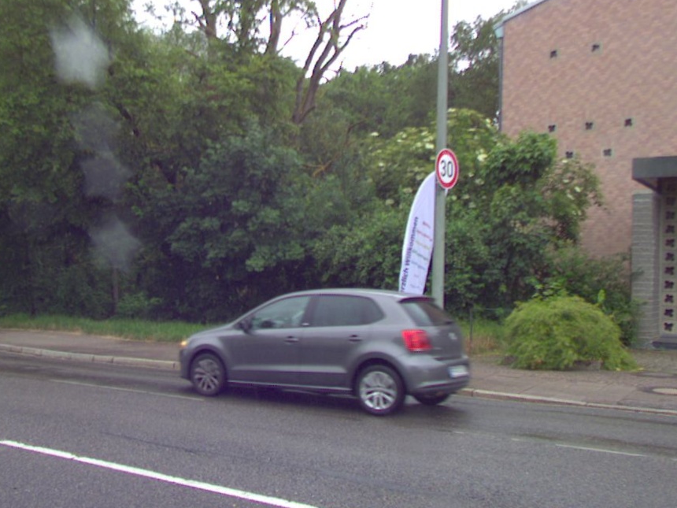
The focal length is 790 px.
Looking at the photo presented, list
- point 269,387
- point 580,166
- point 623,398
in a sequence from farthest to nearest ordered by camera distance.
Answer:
point 580,166 > point 623,398 > point 269,387

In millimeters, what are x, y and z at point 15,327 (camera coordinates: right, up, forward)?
(-10094, -2229, 23269)

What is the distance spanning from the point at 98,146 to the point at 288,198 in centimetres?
530

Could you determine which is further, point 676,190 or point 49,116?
point 49,116

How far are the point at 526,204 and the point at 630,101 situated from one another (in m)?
6.56

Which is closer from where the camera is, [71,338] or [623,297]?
[623,297]

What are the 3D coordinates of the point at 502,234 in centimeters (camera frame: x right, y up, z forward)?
(349, 42, 1835)

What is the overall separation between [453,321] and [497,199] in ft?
33.0

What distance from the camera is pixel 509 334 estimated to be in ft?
29.3

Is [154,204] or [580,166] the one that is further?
[580,166]

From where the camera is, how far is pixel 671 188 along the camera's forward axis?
19.2 m

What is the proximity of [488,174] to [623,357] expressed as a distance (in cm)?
665

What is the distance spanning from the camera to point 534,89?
24212 mm

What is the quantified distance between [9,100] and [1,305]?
9.90 meters

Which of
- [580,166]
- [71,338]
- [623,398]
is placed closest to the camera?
[623,398]

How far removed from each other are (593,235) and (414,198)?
5.91m

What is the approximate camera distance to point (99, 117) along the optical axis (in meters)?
22.2

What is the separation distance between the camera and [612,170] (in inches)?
913

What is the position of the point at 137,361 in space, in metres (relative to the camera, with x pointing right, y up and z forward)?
(-3.84, -2.02, 14.64)

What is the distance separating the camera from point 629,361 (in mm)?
13884

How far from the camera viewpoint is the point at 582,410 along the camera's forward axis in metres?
10.5

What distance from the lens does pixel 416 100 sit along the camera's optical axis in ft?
177

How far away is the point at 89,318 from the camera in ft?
81.9
